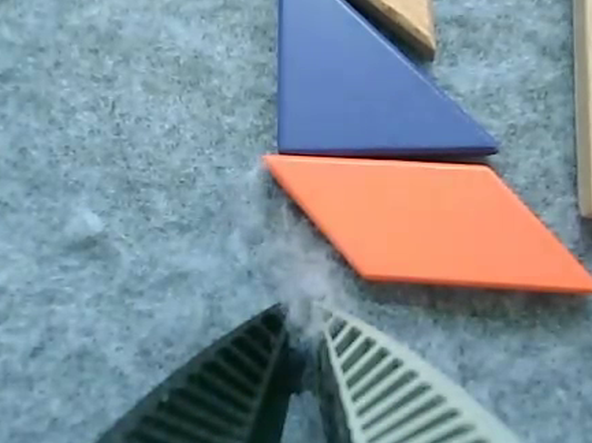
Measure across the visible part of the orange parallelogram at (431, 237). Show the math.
Actual span ≈ 2.5 cm
Opposite edges: (428, 283), (436, 163)
Apparent span = sqrt((436 - 428)^2 + (283 - 163)^2) = 120 px
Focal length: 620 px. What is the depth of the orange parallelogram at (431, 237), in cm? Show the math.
Distance = focal length * actual span / apparent span = 620 * 2.5 / 120 = 12.9 cm
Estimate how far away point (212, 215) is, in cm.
13.7
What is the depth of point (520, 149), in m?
0.136
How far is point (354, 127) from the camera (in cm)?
12.9
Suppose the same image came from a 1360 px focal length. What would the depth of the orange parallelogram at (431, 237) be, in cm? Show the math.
Distance = focal length * actual span / apparent span = 1360 * 2.5 / 120 = 28.3 cm
